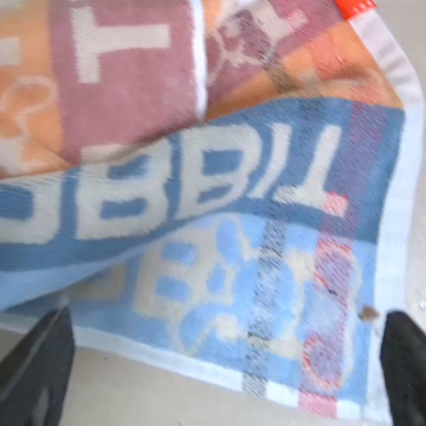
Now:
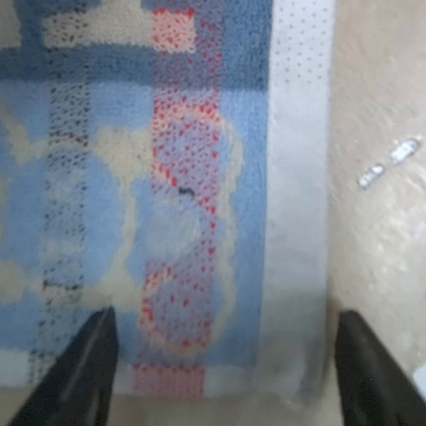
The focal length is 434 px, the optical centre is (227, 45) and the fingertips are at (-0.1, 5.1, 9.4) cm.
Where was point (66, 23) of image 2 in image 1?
[286, 190]
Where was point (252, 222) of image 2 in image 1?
[365, 316]
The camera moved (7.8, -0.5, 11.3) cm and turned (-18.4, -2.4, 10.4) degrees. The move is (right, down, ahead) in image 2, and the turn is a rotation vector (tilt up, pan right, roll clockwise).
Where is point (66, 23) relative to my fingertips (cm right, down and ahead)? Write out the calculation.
Match in image 1: (286, 190)
Lens distortion: small
With the camera's turn undone = (286, 190) rotated by (18.4, 2.4, -10.4) degrees = (313, 33)
Parallax in x = 313 - 66 = 247 px
Pixels from centre = 313 - 227 = 86 px
Depth = (focal length * move right - pixels from centre * move ahead) / parallax = (434 * 7.8 - 86 * 11.3) / 247 = (3385.2 - 971.8) / 247 = 2413.4 / 247 = 9.8 cm
Right of the camera = (x - centre x) * depth / focal length = (66 - 227) * 9.8 / 434 = -3.6 cm
Down from the camera = (y - centre y) * depth / focal length = (23 - 45) * 9.8 / 434 = -0.5 cm
From the fingertips = (right, down, depth) - fingertips = (-3.6, -0.5, 9.8) - (-0.1, 5.1, 9.4) = (-3.5, -5.6, 0.4) cm
Is that point where the fingertips would close? no
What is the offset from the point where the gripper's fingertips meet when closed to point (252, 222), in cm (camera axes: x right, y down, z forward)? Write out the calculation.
Match in image 1: (365, 316)
Lens distortion: small
With the camera's turn undone = (365, 316) rotated by (18.4, 2.4, -10.4) degrees = (397, 127)
Parallax in x = 397 - 252 = 145 px
Pixels from centre = 397 - 227 = 170 px
Depth = (focal length * move right - pixels from centre * move ahead) / parallax = (434 * 7.8 - 170 * 11.3) / 145 = (3385.2 - 1921) / 145 = 1464.2 / 145 = 10.1 cm
Right of the camera ~ 0.6 cm
Down from the camera ~ 3.9 cm
From the fingertips = (right, down, depth) - fingertips = (0.6, 3.9, 10.1) - (-0.1, 5.1, 9.4) = (0.7, -1.2, 0.7) cm
Is that point where the fingertips would close? maybe
